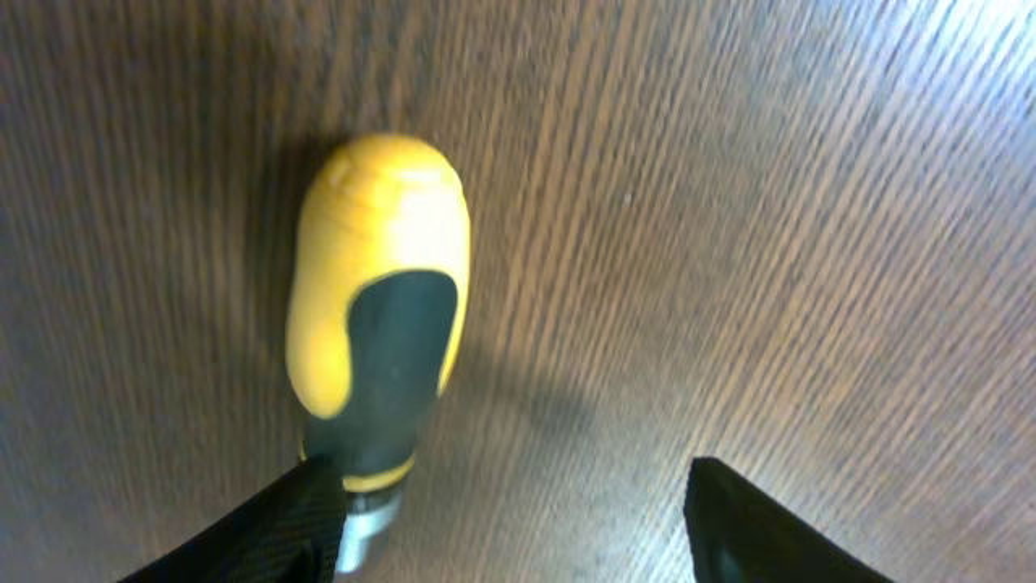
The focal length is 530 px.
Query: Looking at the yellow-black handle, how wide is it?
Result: 3.1 centimetres
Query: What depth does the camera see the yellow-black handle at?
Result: 8.5 centimetres
